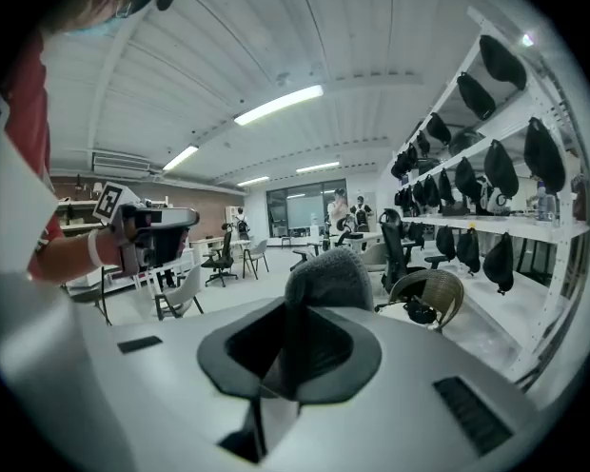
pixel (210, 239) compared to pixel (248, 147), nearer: pixel (248, 147)
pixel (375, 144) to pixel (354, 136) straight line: 60 cm
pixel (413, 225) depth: 131 cm
